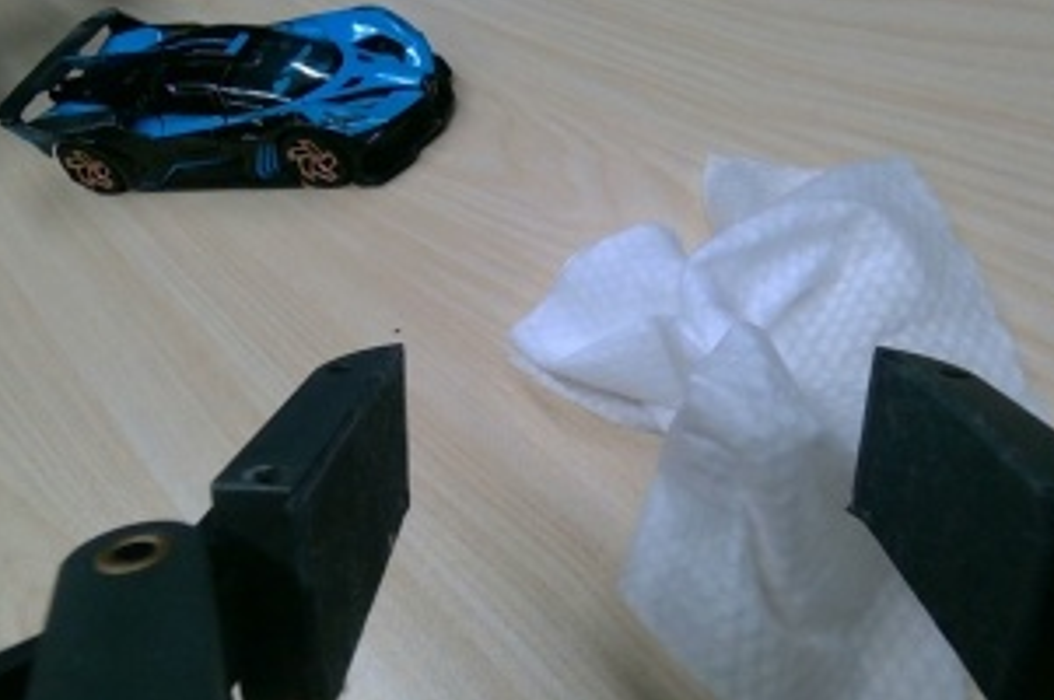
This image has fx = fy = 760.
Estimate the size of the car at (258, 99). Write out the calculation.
Physical size: about 15.3 cm
Edge pixels: (5, 99), (453, 99)
Size in pixels = 453 - 5 = 448 px
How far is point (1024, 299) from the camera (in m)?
0.17
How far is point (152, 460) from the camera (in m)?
0.19
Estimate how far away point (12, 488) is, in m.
0.19
